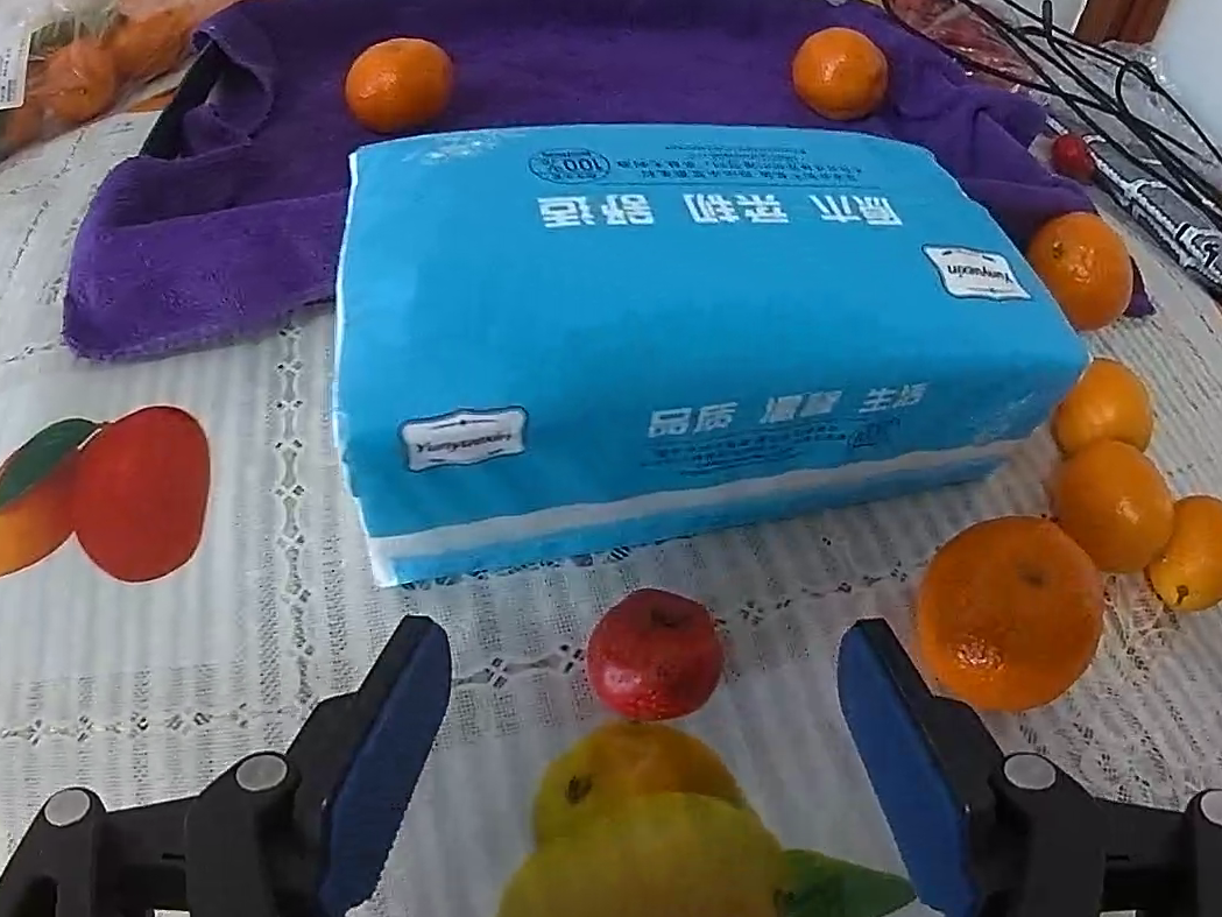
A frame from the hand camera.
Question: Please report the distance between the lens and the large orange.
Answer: 4.9 inches

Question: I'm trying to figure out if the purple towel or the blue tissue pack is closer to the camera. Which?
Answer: the blue tissue pack

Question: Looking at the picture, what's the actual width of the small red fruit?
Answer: 1.0 inches

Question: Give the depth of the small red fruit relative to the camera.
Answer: 4.8 inches

